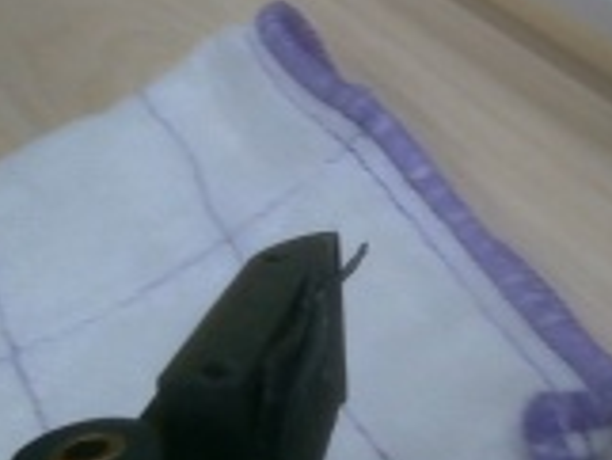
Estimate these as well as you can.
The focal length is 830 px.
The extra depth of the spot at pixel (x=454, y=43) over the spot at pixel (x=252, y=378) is 120 mm.
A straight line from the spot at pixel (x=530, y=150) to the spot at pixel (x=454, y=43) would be 34 mm long.
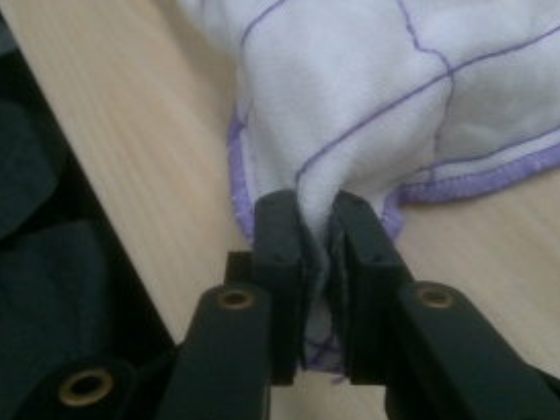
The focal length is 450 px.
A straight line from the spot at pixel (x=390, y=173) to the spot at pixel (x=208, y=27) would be 90 mm long.
